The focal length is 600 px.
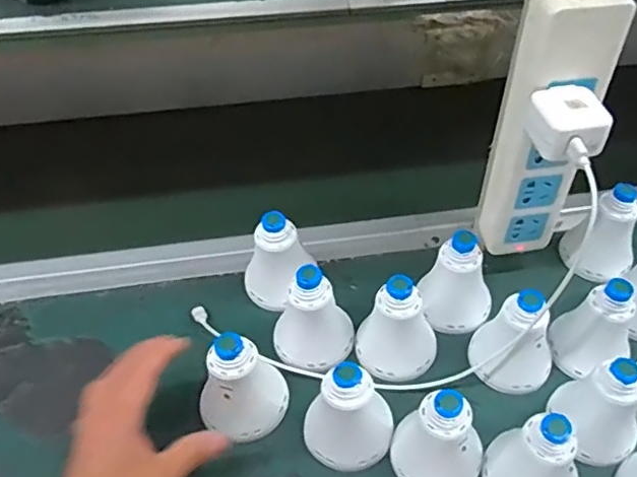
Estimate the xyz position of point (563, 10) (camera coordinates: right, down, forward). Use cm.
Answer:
(14.3, -13.3, 34.2)

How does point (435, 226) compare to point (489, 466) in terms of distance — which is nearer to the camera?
point (489, 466)

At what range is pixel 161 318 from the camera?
0.519 m

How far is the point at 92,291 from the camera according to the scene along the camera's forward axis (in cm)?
54.9

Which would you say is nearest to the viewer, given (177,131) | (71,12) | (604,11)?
(604,11)

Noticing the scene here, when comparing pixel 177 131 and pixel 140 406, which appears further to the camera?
pixel 177 131

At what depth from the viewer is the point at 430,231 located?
568 millimetres

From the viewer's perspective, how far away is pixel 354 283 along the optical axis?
0.539 metres

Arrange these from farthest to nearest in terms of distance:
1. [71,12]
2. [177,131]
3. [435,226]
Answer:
[71,12], [177,131], [435,226]

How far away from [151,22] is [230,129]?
10.92 inches

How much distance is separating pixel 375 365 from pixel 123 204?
333mm

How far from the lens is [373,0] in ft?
2.888

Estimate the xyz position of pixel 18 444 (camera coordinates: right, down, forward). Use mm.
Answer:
(-217, 150, 456)

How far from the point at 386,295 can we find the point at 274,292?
105mm

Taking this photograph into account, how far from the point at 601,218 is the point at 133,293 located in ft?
1.362

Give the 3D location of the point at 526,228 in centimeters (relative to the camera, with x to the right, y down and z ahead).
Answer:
(17.3, -0.8, 48.6)

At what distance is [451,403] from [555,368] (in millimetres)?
144

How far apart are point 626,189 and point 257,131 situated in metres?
0.393

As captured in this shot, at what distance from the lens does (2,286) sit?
0.552 meters

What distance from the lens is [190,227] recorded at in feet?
2.090

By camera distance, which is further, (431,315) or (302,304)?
(431,315)

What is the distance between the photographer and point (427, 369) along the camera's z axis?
0.472 m

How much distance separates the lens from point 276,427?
0.449m
